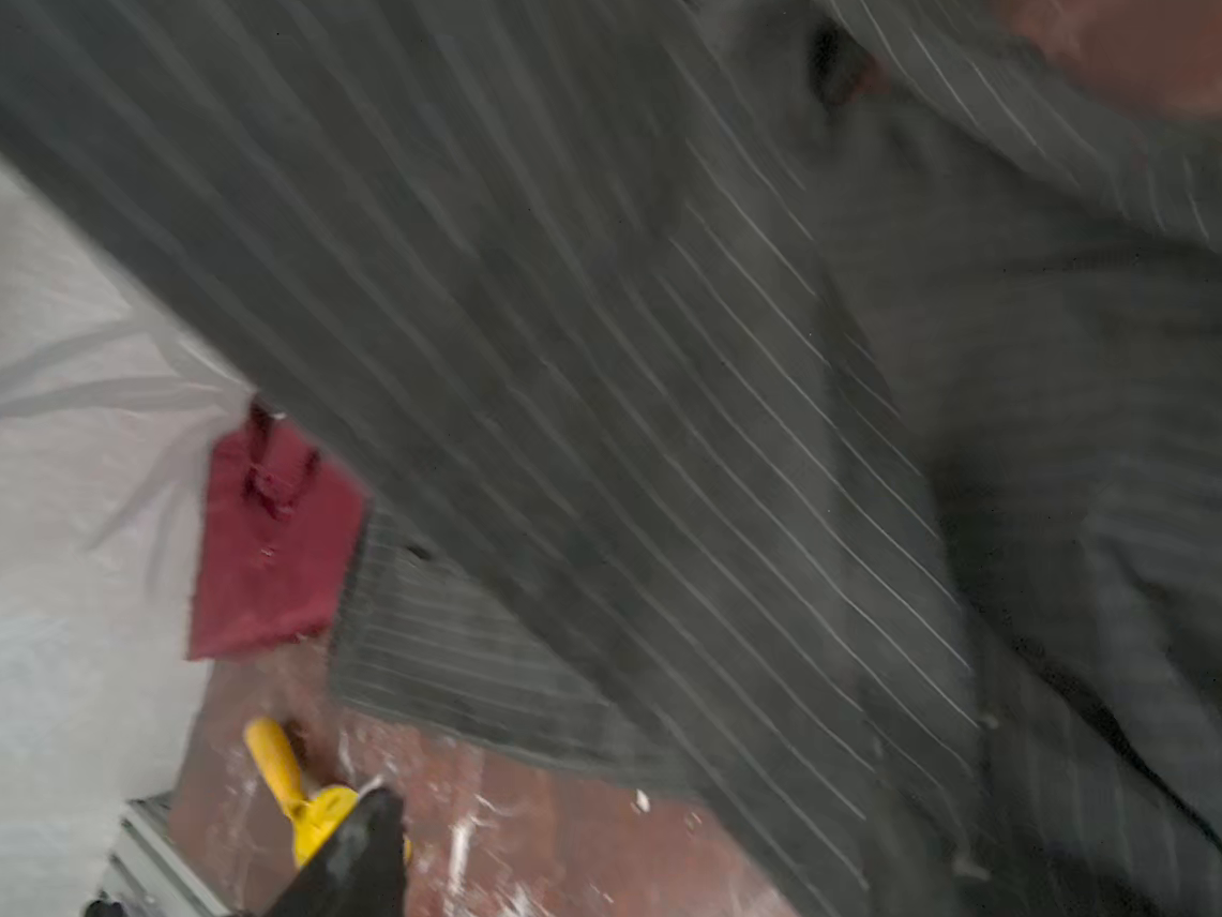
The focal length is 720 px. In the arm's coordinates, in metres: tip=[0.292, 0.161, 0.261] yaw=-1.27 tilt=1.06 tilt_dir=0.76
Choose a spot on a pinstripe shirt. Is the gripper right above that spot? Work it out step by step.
Pinstripe shirt: pixel (1032, 485)
Going straight down, the gripper lands at: (1017, 781)
Error right in the image ≈ 0.028 m
Error up in the image ≈ 0.100 m
Image right, in the arm's axes = (cos(yaw), sin(yaw)) = (cos(-1.27), sin(-1.27)) = (0.296, -0.955)
Image up, in the arm's axes = (-sin(yaw), cos(yaw)) = (0.955, 0.296)
Move = error right · image right + error up · image up = 0.028 · (0.296, -0.955) + 0.100 · (0.955, 0.296) = (0.104, 0.003) m
New position = tip + move = (0.292, 0.161) + (0.104, 0.003) = (0.396, 0.164) m
Length of the move = √(0.104² + 0.003²) = 0.104 m
Lined up (within 0.02 m)? 0.104 ≥ 0.02, so no
